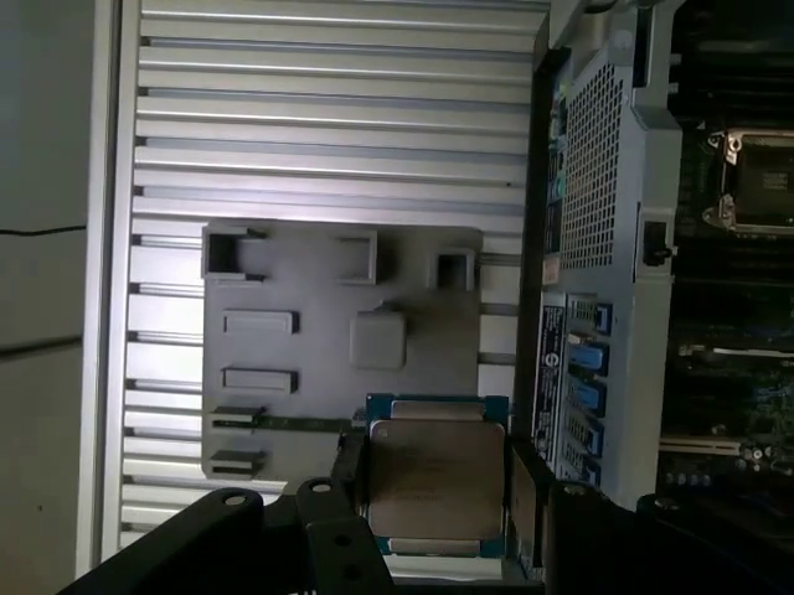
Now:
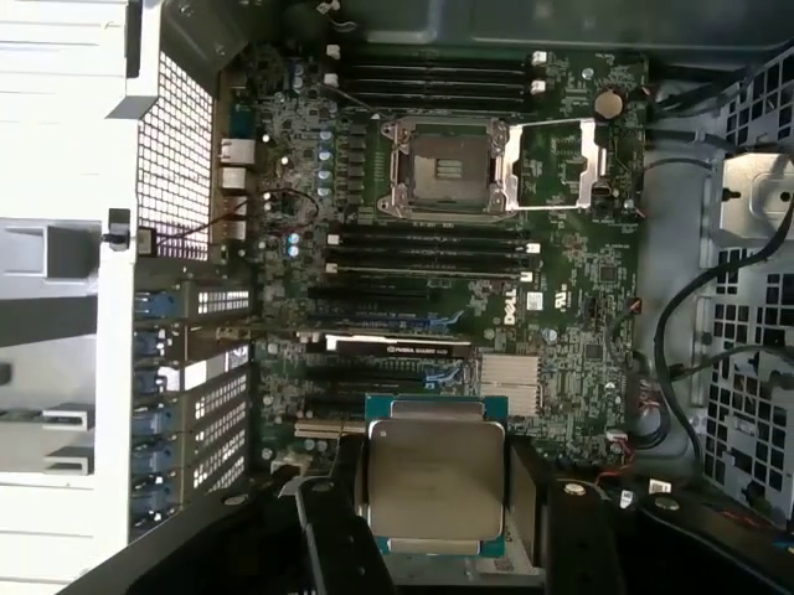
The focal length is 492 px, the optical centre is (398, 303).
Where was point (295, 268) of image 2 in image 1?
hidden
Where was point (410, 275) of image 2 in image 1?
[729, 287]
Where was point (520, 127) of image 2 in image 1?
out of view
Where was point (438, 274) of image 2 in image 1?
[757, 286]
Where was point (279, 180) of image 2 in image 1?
hidden
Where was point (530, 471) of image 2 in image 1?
on the gripper
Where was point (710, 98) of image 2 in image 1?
out of view
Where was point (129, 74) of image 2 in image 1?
[635, 84]
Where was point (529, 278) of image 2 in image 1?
out of view
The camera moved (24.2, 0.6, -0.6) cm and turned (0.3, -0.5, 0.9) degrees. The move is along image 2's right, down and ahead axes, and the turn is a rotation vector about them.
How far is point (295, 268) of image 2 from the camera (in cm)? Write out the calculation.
Same point in image 1: hidden, so can't triangulate
Depth by eye ≈ 37.0 cm
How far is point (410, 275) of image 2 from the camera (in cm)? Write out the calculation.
Same point in image 1: (729, 287)
Lens distortion: small
With the camera's turn undone = (729, 287) rotated by (-0.3, 0.5, -0.9) degrees = (735, 284)
Parallax in x = 735 - 410 = 325 px
Pixels from centre = 735 - 398 = 337 px
Depth = (focal length · move right - pixels from centre · move ahead) / parallax = (492 · 24.2 - 337 · (-0.6)) / 325 = (11906.4 - (-202.2)) / 325 = 12108.6 / 325 = 37.3 cm
